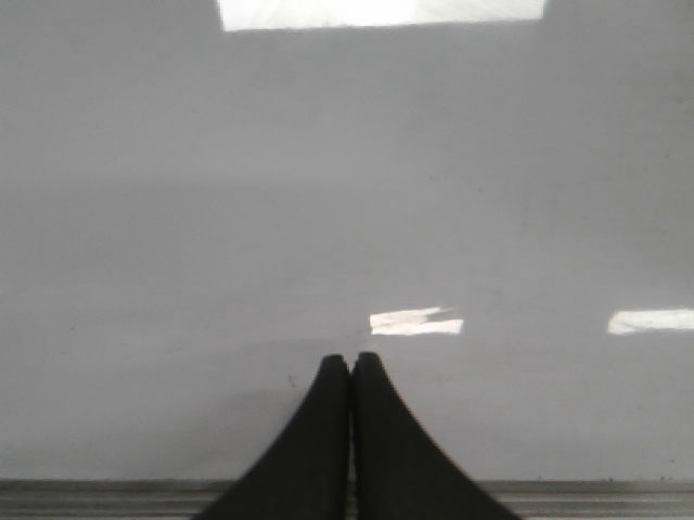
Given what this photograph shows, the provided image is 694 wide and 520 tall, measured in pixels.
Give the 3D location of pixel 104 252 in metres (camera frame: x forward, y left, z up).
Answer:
(0.147, 0.068, -0.001)

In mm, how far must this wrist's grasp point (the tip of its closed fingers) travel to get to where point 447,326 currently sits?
41

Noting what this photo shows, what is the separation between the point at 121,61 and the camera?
0.491 ft

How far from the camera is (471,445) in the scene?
14.6 centimetres

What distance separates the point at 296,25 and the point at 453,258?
8.0 cm

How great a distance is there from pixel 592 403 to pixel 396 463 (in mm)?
96

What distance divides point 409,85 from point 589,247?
69 millimetres

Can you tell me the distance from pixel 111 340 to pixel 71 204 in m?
0.039

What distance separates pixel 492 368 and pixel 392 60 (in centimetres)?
9.1

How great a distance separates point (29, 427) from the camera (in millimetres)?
144

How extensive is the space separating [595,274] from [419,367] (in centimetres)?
5.7

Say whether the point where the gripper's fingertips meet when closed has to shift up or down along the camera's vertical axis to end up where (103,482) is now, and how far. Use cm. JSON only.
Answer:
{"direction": "down", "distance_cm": 3.0}

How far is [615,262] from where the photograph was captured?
0.151 meters

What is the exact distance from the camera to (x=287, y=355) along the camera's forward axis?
146 mm

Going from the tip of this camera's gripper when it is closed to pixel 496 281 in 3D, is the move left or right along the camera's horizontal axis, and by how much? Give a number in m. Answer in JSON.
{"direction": "right", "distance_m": 0.040}

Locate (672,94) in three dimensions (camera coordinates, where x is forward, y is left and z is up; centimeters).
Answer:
(15.3, -9.2, 4.4)

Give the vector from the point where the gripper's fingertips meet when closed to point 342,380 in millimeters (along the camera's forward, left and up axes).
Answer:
(-19, 2, 7)

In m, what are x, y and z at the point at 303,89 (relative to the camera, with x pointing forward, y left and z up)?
(0.151, 0.014, 0.045)

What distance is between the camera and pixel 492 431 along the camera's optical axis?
146mm

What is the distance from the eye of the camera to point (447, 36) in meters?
0.152

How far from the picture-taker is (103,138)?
5.85 inches

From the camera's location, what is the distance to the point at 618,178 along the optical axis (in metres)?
0.153
